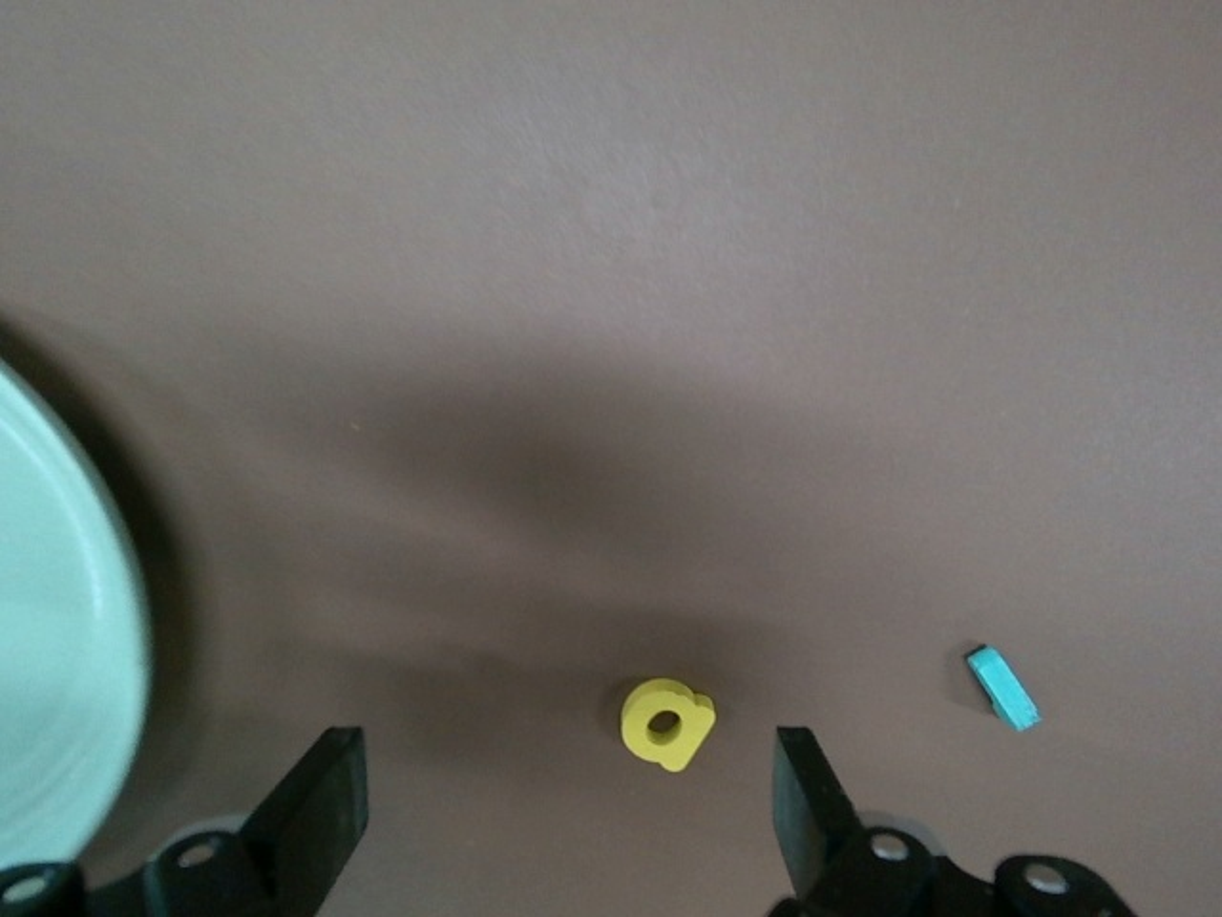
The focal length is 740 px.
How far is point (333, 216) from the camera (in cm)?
19.1
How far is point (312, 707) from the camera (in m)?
0.220
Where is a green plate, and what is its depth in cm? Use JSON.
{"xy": [58, 648], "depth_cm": 20.5}
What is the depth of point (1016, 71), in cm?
19.3
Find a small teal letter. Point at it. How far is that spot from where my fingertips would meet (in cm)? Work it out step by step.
Where the fingertips would meet: at (570, 746), depth ≈ 16.4 cm
Small teal letter: at (1003, 688), depth ≈ 22.2 cm
Forward = object depth − fingertip depth = 22.2 − 16.4 = 5.8 cm
Right of the fingertips ≈ 12.7 cm
Down from the fingertips ≈ 0.5 cm
Distance = √(forward² + right² + down²) = √(5.8² + 12.7² + 0.5²) = 14.0 cm
